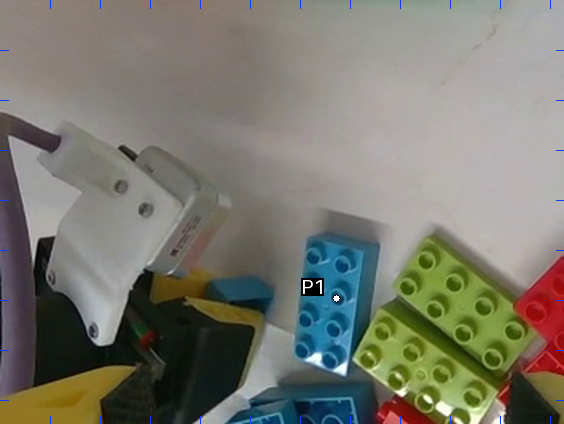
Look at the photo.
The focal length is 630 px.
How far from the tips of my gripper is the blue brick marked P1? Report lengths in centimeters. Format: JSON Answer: {"result_cm": 20.9}
